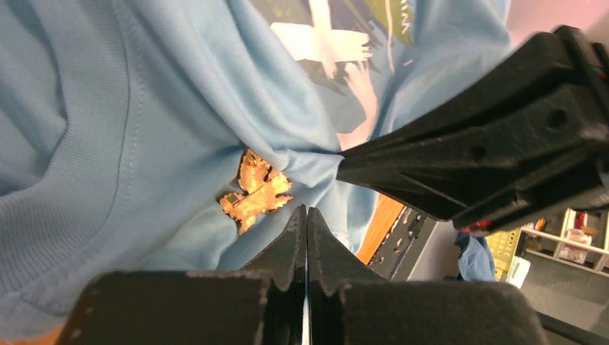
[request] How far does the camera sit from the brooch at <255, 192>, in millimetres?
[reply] 161 mm.
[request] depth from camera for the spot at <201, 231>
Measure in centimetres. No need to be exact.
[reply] 15 cm.
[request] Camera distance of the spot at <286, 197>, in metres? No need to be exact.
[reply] 0.18 m.
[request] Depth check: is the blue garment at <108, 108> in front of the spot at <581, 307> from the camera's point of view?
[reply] Yes.
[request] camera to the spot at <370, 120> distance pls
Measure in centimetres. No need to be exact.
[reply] 25 cm.
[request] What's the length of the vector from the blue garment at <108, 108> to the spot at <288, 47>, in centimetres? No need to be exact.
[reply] 10 cm.
